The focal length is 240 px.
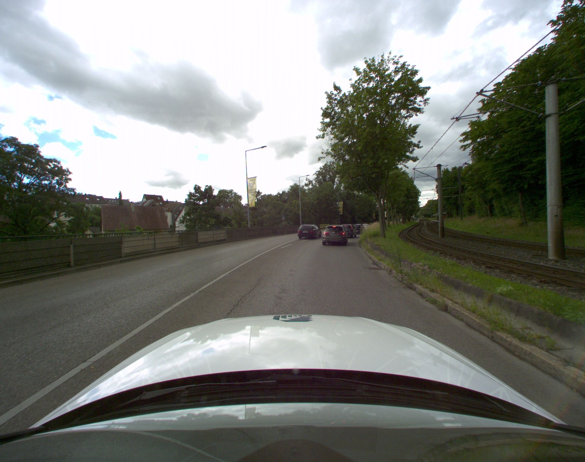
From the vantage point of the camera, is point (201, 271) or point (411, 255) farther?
point (411, 255)

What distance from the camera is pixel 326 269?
27.1 ft

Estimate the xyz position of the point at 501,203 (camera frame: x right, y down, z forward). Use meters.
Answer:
(26.11, -3.36, 30.06)

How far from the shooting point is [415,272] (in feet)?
20.9

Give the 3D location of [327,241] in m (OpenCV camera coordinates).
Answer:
(2.50, 0.74, 17.33)

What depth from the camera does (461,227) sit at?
120 feet

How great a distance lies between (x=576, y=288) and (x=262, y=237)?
78.2 feet

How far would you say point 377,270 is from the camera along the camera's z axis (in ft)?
27.4

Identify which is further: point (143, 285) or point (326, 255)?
point (326, 255)

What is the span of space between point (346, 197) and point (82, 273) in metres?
77.3

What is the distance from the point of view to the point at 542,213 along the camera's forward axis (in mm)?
22014

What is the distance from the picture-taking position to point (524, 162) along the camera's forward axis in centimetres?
2049

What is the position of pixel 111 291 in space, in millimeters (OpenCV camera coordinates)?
(-4301, 1403, 5644)

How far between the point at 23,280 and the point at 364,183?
1802cm

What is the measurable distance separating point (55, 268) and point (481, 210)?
4816cm

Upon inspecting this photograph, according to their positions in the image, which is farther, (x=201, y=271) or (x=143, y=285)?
(x=201, y=271)

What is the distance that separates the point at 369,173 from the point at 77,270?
15.3m

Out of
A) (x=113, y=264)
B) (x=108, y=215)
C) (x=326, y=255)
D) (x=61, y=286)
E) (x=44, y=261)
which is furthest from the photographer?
(x=108, y=215)

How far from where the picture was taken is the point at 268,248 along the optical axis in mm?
15602

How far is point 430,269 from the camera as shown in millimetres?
6208

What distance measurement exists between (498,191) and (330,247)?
27833 mm

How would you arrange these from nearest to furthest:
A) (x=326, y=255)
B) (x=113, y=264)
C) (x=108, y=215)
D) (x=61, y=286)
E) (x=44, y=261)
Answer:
(x=61, y=286)
(x=44, y=261)
(x=113, y=264)
(x=326, y=255)
(x=108, y=215)

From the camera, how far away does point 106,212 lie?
45453 mm
